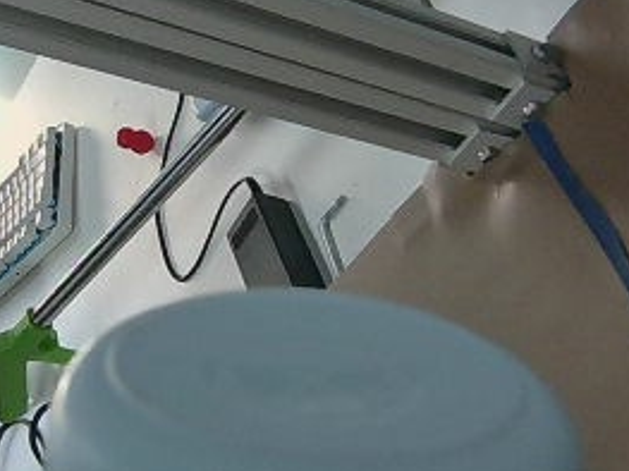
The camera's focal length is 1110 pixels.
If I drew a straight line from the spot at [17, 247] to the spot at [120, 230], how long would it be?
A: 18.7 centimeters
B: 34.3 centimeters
B
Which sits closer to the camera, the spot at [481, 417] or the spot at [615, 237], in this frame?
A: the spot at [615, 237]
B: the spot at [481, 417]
B
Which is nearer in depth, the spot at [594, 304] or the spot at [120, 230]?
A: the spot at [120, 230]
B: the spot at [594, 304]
B
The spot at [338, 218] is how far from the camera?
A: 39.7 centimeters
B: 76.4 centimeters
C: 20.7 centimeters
B
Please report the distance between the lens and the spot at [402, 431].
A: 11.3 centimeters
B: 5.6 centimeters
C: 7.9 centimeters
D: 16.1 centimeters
A
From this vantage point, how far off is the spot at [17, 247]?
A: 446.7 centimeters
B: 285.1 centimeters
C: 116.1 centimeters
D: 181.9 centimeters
C
